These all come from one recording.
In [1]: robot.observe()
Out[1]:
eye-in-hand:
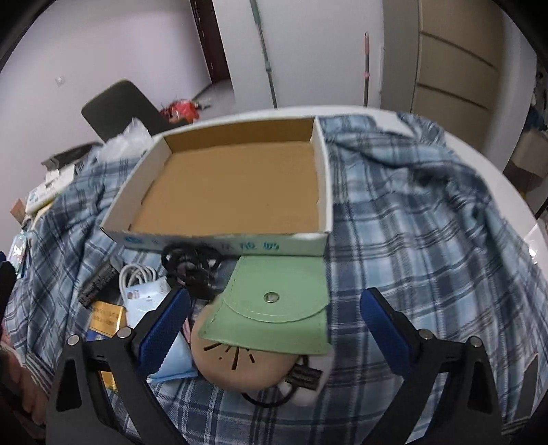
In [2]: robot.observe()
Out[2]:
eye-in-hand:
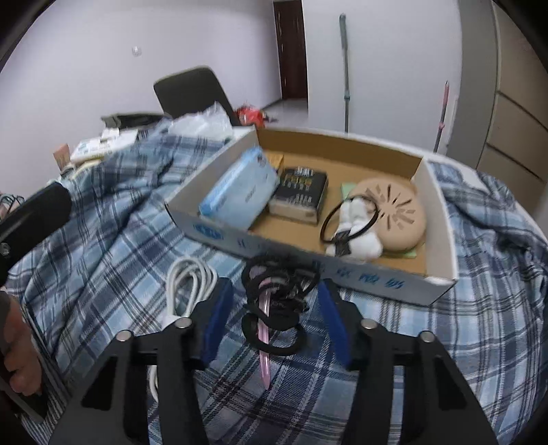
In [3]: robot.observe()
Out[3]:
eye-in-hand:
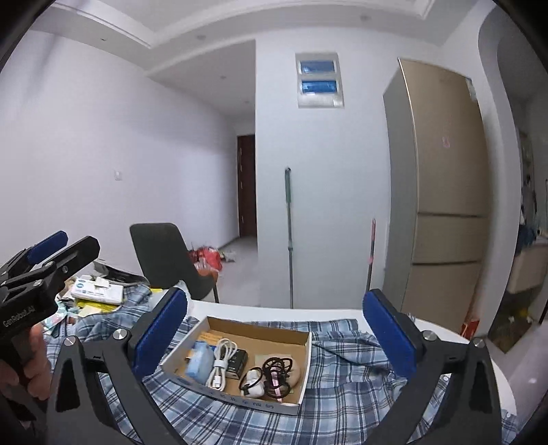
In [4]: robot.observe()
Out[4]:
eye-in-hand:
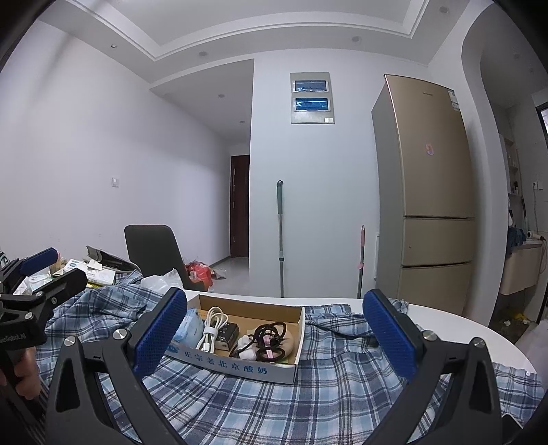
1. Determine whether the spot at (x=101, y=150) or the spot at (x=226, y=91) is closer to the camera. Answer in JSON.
{"answer": "spot at (x=101, y=150)"}
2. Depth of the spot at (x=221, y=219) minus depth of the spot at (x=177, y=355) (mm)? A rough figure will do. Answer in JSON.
{"answer_mm": 3768}
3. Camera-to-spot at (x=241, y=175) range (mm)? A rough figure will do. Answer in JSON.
{"answer_mm": 4309}
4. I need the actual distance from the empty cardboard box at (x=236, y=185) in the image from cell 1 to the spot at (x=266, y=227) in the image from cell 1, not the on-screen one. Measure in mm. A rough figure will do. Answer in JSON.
{"answer_mm": 75}
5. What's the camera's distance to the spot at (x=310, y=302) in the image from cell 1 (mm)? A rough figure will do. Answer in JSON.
{"answer_mm": 123}
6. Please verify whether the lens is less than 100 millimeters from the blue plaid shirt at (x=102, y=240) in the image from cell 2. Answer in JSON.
{"answer": false}
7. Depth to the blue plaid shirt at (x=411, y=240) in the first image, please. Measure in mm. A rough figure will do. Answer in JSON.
{"answer_mm": 169}
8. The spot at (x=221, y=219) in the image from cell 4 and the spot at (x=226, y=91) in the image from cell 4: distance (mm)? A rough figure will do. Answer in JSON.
{"answer_mm": 2456}
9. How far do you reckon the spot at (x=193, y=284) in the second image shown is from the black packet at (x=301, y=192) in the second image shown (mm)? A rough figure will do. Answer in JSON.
{"answer_mm": 128}
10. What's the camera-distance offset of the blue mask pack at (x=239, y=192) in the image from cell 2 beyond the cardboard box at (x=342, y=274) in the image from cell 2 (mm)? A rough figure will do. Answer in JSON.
{"answer_mm": 37}
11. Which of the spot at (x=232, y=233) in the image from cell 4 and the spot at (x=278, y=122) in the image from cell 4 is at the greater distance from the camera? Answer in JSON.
{"answer": "spot at (x=232, y=233) in the image from cell 4"}
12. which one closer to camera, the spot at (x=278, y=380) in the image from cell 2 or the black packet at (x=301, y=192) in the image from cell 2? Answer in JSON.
{"answer": "spot at (x=278, y=380) in the image from cell 2"}
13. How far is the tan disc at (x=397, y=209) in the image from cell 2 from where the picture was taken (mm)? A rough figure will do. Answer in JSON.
{"answer_mm": 170}
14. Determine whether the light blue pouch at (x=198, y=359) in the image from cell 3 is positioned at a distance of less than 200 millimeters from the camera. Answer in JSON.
{"answer": false}
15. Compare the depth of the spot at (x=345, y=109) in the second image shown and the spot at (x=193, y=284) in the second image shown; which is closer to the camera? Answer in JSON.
{"answer": "spot at (x=193, y=284) in the second image shown"}
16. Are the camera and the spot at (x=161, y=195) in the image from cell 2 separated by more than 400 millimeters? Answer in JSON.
{"answer": false}
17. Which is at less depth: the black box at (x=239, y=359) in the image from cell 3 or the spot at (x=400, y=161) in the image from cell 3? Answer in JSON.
{"answer": "black box at (x=239, y=359) in the image from cell 3"}
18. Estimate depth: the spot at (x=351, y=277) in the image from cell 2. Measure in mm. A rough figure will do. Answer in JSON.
{"answer_mm": 134}
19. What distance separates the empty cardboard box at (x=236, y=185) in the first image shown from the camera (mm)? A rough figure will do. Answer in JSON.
{"answer_mm": 243}
